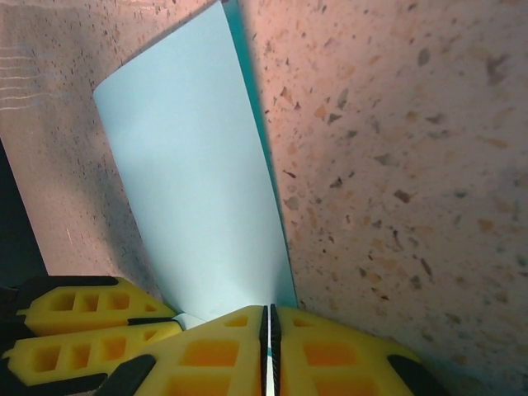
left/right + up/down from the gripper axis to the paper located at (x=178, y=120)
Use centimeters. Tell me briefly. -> Go 3.0 cm to the left and 4.9 cm up.
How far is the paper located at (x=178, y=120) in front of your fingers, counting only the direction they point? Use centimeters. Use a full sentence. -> The remaining forward travel before the fingers are even with the paper located at (x=178, y=120) is 3.8 cm.
